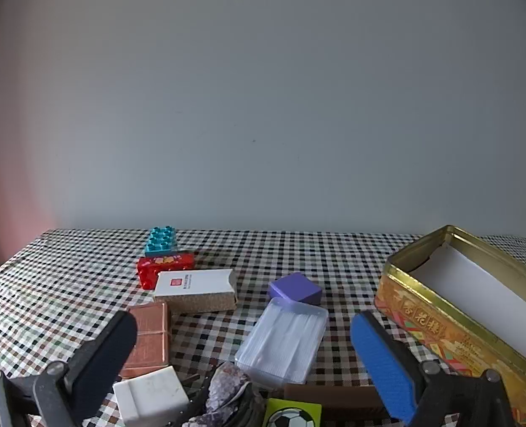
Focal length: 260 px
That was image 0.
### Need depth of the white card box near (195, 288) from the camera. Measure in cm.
27.4

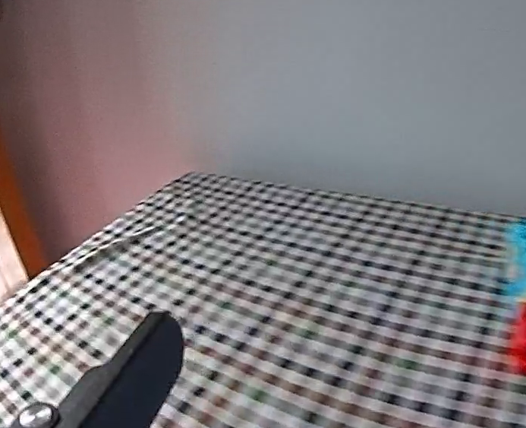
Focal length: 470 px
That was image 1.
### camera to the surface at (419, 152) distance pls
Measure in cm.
41.7

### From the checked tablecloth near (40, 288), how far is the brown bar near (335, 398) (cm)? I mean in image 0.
43.3

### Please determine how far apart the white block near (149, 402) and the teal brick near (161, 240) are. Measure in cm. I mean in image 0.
24.5

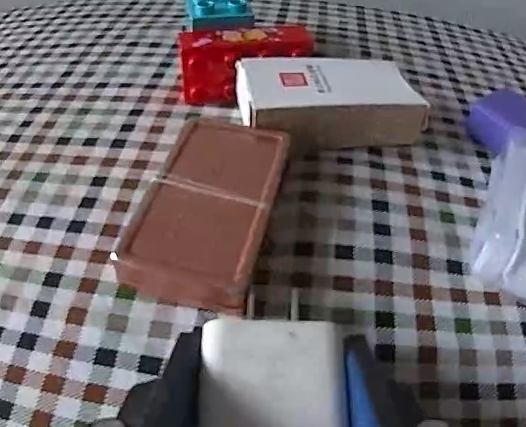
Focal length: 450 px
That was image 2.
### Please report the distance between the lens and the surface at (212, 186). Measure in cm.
19.2

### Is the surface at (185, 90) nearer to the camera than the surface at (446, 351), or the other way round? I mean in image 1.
surface at (446, 351)

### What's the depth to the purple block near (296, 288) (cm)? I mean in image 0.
28.2

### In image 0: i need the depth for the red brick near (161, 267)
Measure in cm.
31.2

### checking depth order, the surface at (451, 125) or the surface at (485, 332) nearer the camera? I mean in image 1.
surface at (485, 332)

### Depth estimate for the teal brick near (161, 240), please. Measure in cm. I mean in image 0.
35.8

